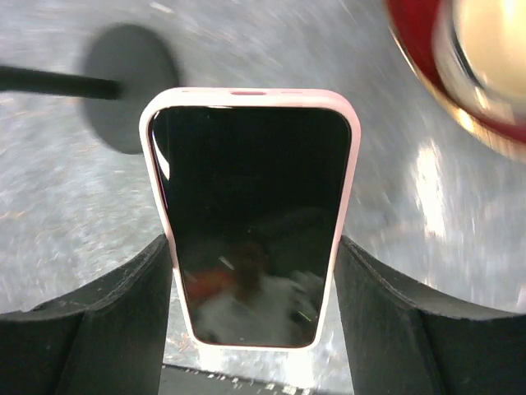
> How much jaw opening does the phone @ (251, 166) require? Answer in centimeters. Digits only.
7.3
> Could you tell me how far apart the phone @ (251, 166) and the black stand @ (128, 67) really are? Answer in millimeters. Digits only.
227
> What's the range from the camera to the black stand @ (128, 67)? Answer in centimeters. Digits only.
28.1
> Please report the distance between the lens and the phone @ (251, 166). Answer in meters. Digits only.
0.113
